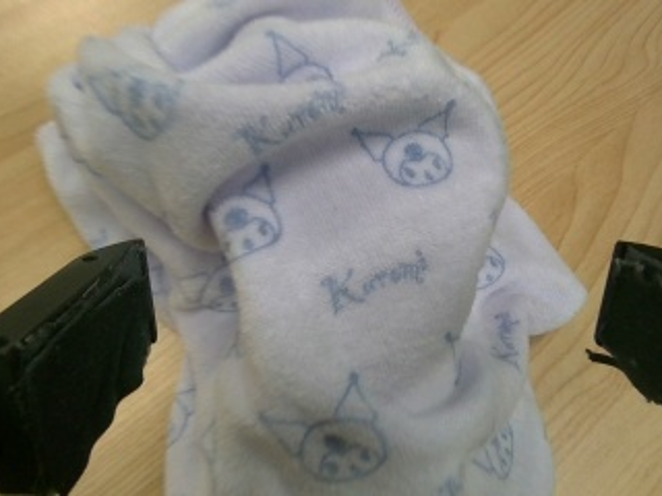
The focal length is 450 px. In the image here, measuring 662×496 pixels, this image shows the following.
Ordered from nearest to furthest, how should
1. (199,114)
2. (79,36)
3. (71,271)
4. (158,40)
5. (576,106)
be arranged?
(71,271), (199,114), (158,40), (79,36), (576,106)

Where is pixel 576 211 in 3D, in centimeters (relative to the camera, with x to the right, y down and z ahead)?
(11.8, -1.7, 21.5)

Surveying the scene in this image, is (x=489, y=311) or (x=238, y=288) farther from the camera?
(x=489, y=311)

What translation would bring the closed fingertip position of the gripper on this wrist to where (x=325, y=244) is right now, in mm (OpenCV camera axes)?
(-11, -7, 4)

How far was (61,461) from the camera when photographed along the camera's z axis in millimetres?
62

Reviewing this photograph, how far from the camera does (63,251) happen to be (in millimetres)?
167

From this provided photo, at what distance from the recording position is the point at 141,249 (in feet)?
0.28

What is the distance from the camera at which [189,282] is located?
145 mm

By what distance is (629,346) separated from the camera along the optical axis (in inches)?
3.20

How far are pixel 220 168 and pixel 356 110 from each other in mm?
37

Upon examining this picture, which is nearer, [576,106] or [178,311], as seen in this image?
[178,311]

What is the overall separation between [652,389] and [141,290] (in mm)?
93

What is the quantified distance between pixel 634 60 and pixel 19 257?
320 millimetres

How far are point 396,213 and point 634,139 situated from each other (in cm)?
19.1

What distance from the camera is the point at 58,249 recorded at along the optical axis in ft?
0.55

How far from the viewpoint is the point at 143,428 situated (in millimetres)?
155

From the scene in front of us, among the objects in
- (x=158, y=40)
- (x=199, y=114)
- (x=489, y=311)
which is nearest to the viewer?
(x=199, y=114)

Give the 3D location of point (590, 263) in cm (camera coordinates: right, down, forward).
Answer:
(12.0, 0.7, 20.8)

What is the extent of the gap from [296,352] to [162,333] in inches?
3.17

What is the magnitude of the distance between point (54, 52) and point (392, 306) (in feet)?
0.61

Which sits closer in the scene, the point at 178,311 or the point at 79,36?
the point at 178,311

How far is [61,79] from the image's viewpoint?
0.13m

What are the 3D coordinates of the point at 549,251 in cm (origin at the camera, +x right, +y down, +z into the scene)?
(8.9, 0.1, 18.3)

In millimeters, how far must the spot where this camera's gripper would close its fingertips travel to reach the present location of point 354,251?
7

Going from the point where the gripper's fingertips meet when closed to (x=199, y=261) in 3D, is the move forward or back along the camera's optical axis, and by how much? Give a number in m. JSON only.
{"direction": "forward", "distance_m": 0.031}

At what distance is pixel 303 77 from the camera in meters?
0.12

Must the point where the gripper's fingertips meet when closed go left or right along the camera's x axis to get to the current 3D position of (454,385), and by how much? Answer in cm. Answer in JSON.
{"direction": "right", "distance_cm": 2.2}
